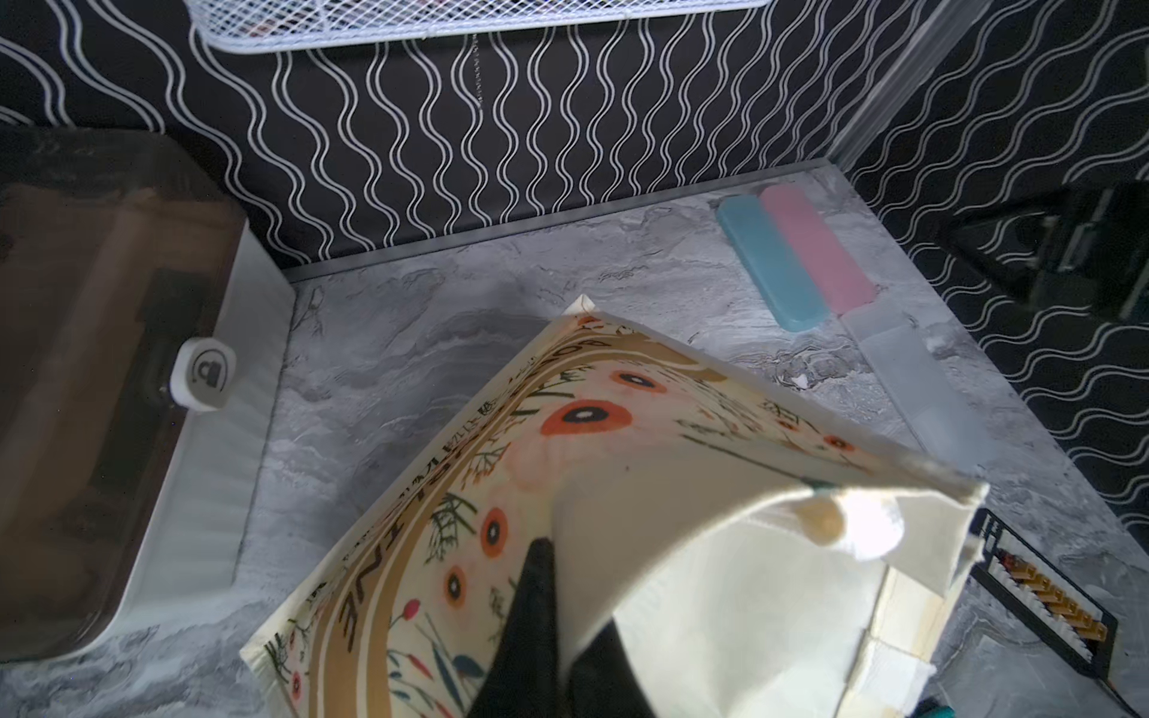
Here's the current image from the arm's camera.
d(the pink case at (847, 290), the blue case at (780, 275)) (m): 0.103
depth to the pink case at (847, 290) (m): 0.583
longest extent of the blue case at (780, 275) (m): 0.221
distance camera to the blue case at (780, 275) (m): 0.578
